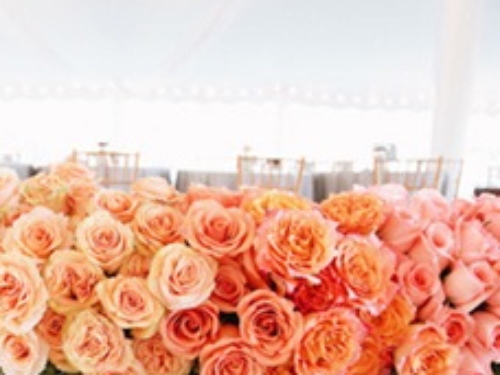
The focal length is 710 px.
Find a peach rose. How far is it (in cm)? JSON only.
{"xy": [16, 292], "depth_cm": 60.3}
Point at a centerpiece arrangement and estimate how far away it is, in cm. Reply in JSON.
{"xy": [161, 301], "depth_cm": 61.5}
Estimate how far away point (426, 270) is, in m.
0.658
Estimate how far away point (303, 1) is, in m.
6.249
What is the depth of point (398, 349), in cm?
64.8
